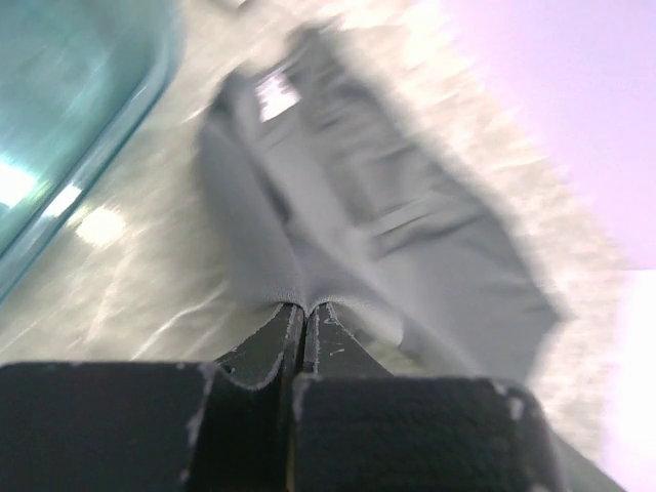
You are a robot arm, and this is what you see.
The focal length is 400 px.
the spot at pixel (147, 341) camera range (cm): 31.7
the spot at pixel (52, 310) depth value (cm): 28.5
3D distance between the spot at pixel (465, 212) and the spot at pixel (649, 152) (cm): 30.9
